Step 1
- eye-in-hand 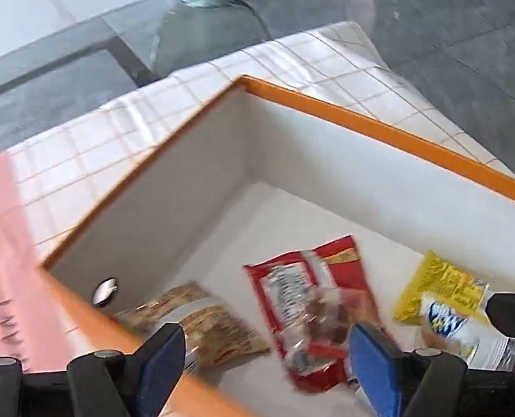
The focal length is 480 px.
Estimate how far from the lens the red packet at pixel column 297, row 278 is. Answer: 34.5 centimetres
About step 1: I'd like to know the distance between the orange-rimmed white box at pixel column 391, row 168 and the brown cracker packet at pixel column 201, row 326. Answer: 17.8 centimetres
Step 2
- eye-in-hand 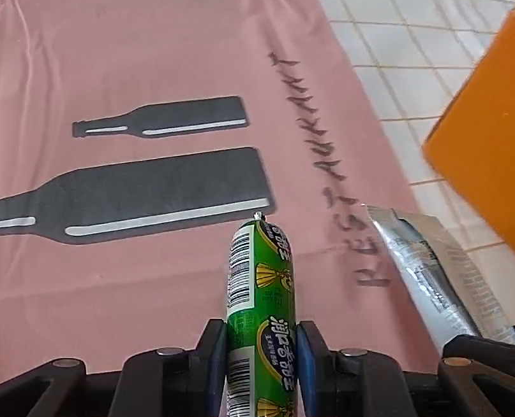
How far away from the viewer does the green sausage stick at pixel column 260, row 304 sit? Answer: 14.4 centimetres
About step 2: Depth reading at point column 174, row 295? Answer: 21.3 centimetres
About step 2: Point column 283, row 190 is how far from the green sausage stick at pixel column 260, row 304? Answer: 11.5 centimetres
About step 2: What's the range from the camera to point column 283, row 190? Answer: 25.2 centimetres
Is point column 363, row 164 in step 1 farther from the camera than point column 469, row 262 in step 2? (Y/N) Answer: Y
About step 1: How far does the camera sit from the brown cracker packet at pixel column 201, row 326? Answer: 28.3 centimetres
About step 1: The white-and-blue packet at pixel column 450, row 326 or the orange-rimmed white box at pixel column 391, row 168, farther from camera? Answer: The orange-rimmed white box
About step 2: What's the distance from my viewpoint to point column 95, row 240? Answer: 22.1 centimetres
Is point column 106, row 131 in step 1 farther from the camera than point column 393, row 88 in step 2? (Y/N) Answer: Y
